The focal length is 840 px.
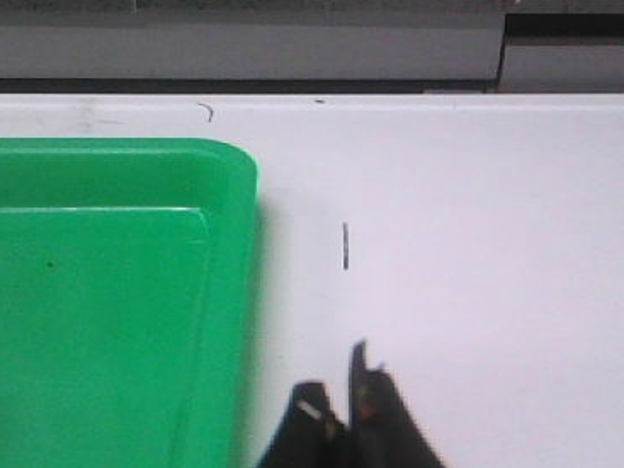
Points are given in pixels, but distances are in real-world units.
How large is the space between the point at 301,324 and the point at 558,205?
0.522ft

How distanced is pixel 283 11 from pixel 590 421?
302 millimetres

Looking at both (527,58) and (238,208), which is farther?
(527,58)

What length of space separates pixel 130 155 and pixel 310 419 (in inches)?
13.10

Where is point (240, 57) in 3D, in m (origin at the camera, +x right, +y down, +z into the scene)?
(-0.045, -0.112, 0.530)

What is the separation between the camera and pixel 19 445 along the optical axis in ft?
0.98

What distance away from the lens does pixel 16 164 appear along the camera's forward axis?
41.4 cm

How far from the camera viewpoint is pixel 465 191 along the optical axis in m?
0.44

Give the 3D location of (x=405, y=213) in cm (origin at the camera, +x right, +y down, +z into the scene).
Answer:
(4.7, -1.0, 42.3)

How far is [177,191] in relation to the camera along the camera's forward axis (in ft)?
1.38

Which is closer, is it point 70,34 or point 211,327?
point 211,327

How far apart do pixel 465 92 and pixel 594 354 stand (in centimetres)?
24.9

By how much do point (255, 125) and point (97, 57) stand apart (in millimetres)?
115

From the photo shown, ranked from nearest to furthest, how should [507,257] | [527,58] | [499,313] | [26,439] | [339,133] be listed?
1. [26,439]
2. [499,313]
3. [507,257]
4. [339,133]
5. [527,58]

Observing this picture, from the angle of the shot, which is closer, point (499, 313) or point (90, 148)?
point (499, 313)

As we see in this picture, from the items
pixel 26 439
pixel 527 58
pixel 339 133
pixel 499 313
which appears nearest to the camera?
pixel 26 439

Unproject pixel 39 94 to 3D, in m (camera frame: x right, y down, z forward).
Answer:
(-0.176, -0.090, 0.545)

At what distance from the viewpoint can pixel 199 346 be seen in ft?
1.00

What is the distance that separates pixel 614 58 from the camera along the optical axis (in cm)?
52.6

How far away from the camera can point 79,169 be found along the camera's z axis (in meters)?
0.41

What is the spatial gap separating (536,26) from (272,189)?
20.5 cm

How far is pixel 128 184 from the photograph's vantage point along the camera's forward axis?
0.42 meters

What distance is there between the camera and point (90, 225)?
41.0cm
